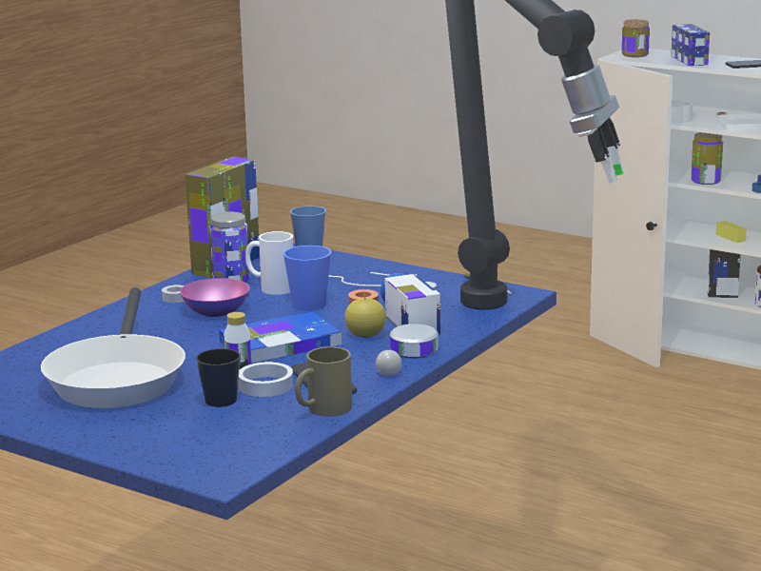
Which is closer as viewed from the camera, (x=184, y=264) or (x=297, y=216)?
(x=297, y=216)

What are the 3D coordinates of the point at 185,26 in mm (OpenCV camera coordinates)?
(-801, -1067, 6191)

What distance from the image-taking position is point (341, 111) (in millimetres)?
6312

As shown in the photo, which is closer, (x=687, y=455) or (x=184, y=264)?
(x=687, y=455)

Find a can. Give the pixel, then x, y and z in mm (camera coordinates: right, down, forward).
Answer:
(414, 341), at (59, 97, 2614)

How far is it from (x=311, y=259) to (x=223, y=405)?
0.54 meters

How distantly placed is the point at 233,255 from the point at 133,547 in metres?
0.95

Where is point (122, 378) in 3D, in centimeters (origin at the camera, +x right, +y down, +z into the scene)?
(-43.9, 15.8, 255.8)

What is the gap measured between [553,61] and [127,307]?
328.3 centimetres

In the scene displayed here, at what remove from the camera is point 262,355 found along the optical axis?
8.613 feet

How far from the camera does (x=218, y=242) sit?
2977 millimetres

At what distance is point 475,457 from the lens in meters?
4.01

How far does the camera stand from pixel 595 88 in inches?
100.48

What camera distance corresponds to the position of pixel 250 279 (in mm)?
3047

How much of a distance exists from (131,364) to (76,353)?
0.316 ft

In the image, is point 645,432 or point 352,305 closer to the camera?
point 352,305

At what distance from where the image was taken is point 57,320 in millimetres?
5063

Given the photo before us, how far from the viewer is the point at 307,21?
6275 mm
